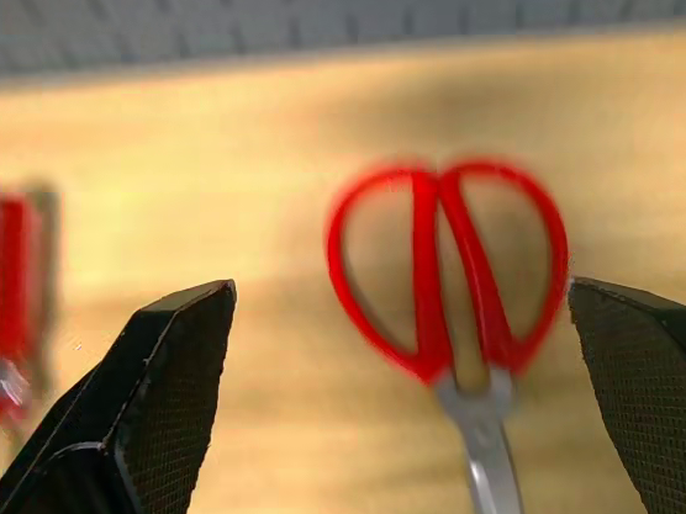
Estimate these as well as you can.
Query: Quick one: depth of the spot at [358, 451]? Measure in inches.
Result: Its depth is about 6.5 in.
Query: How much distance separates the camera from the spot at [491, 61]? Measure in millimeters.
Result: I'd estimate 229 mm.
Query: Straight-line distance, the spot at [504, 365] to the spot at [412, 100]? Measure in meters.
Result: Best guess: 0.124 m.
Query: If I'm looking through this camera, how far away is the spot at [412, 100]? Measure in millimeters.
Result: About 222 mm.
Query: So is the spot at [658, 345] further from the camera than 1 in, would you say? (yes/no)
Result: Yes
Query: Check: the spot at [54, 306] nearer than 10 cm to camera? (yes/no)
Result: No
